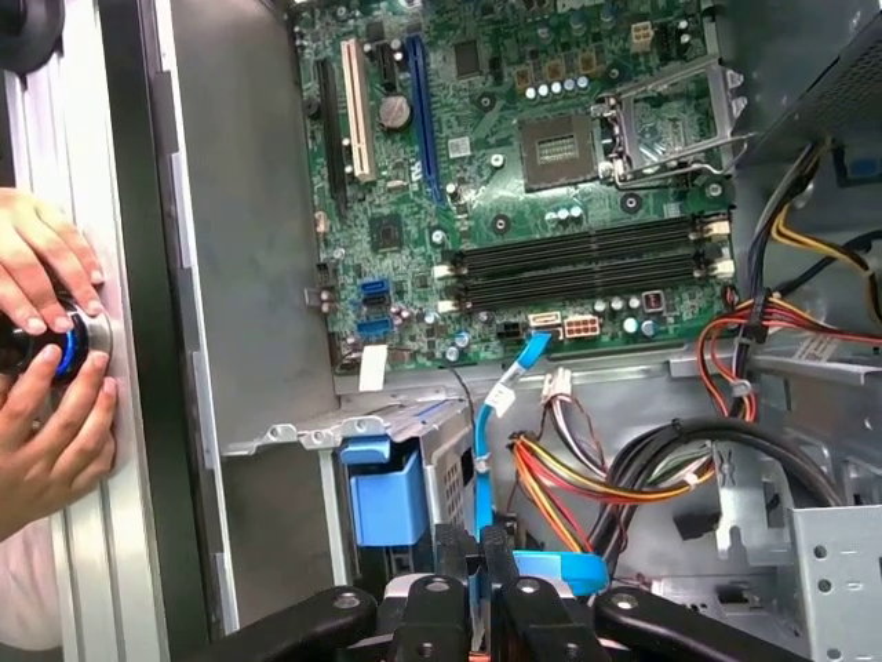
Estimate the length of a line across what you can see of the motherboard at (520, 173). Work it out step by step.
True size ≈ 22.1 cm
Edges: (313, 188), (677, 162)
Size in the image = √((677 − 313)² + (188 − 162)²) = 365 px
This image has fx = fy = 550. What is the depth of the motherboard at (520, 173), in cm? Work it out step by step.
Distance from the camera = focal length × true size / size in the image = 550 × 22.1 / 365 = 33.3 cm
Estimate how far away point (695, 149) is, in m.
0.281
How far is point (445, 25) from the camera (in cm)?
33.4
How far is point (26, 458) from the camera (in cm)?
38.0
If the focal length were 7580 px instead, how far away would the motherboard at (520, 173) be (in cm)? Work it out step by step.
Distance from the camera = focal length × true size / size in the image = 7580 × 22.1 / 365 = 459.0 cm
